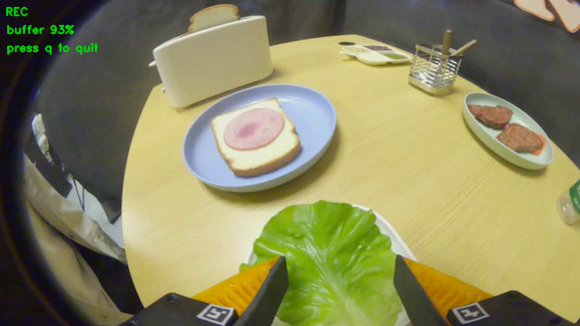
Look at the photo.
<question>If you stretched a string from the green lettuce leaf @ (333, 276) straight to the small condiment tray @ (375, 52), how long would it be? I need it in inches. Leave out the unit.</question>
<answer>23.0</answer>
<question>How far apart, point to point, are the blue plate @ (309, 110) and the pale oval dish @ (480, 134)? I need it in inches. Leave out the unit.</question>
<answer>10.4</answer>
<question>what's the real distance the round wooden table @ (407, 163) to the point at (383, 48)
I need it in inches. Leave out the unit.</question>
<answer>18.9</answer>
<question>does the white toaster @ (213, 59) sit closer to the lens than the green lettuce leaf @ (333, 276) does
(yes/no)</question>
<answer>No</answer>
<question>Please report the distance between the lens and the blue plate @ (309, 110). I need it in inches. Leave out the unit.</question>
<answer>12.3</answer>
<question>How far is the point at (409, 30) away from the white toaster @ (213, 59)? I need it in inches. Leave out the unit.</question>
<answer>25.7</answer>
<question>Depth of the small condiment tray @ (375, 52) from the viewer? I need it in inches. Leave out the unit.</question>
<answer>18.8</answer>
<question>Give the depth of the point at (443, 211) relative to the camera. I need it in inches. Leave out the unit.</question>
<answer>7.6</answer>
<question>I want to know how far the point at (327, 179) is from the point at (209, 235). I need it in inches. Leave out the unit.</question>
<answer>6.2</answer>
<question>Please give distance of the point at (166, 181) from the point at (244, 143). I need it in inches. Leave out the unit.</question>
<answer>5.6</answer>
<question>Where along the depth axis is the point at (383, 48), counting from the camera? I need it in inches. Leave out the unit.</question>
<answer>20.0</answer>
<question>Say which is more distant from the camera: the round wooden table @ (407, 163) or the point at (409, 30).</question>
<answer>point at (409, 30)</answer>
